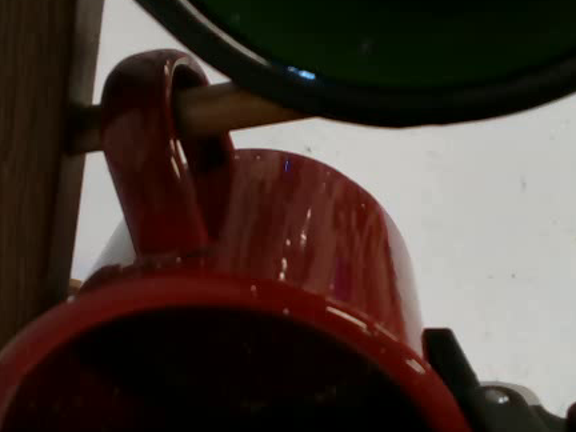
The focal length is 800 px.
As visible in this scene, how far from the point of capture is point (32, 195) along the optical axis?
16.1cm

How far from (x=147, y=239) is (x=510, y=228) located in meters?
0.339

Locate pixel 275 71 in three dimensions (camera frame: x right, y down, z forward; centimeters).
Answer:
(-0.2, -1.9, 10.5)

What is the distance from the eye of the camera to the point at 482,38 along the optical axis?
10.9cm

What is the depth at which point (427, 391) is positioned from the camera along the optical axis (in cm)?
12.4

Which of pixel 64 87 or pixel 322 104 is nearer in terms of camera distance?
pixel 322 104

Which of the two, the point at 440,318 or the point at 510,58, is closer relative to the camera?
the point at 510,58

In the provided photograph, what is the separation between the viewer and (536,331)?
1.230ft

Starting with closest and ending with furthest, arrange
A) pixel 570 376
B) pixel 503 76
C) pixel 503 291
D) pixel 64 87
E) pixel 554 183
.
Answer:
pixel 503 76
pixel 64 87
pixel 570 376
pixel 503 291
pixel 554 183

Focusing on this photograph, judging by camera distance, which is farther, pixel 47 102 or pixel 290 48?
pixel 47 102

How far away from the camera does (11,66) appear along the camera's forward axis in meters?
0.144

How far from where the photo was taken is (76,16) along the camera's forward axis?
0.460 ft

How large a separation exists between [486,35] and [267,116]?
4.3 cm

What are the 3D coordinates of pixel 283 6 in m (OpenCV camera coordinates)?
(-0.001, -0.029, 0.112)

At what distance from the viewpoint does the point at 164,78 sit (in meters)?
0.134

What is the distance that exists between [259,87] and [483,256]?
324mm

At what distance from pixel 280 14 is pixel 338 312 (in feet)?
0.146

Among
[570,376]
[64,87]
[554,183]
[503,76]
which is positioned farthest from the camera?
[554,183]

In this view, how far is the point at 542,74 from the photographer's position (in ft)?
0.338

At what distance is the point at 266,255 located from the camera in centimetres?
12.9

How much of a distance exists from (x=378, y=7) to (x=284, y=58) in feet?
0.060

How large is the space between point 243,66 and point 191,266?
0.112 feet

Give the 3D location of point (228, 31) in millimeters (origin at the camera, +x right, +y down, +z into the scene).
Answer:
(-8, -24, 105)
